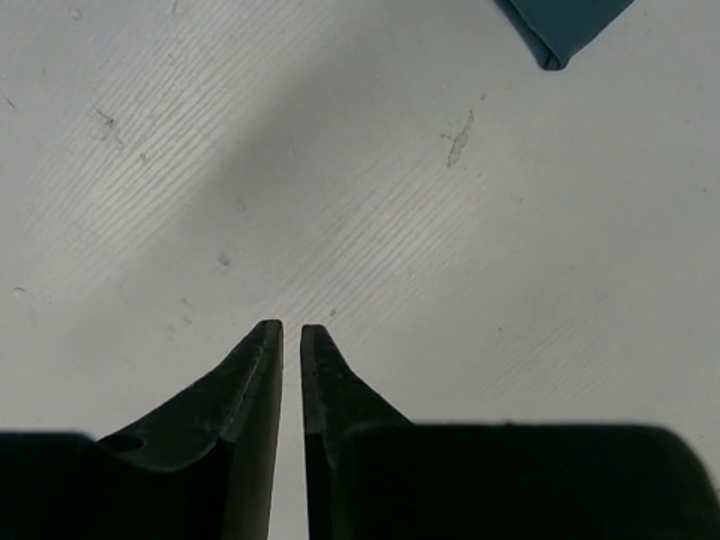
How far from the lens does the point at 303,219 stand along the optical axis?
29.3 cm

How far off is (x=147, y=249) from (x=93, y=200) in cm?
3.5

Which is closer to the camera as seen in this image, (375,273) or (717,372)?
(375,273)

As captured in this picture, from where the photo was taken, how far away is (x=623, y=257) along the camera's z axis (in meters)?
0.33

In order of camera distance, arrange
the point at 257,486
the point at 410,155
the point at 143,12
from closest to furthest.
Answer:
the point at 257,486 → the point at 143,12 → the point at 410,155

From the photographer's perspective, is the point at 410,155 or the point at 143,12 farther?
the point at 410,155

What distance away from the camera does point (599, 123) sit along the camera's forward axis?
0.30 m

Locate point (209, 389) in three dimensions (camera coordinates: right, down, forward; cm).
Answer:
(-2.5, 2.0, 9.6)

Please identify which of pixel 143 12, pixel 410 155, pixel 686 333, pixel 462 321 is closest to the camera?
pixel 143 12

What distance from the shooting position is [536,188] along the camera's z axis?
12.20 inches

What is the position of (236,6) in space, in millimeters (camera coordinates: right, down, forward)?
(-56, -119, 259)

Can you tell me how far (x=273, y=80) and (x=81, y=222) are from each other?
11.5 cm

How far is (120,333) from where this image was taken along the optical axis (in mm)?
294

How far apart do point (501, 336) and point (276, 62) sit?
188 millimetres

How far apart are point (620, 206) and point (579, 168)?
0.03 meters

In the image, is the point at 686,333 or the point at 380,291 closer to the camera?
the point at 380,291

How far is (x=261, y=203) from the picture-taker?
0.943 feet

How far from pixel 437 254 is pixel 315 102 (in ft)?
0.33

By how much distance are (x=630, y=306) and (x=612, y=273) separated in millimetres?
24

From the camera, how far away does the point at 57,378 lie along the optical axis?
295mm

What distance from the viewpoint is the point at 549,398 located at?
349mm

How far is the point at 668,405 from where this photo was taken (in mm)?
365

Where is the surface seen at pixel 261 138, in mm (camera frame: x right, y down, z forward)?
(-47, -63, 278)
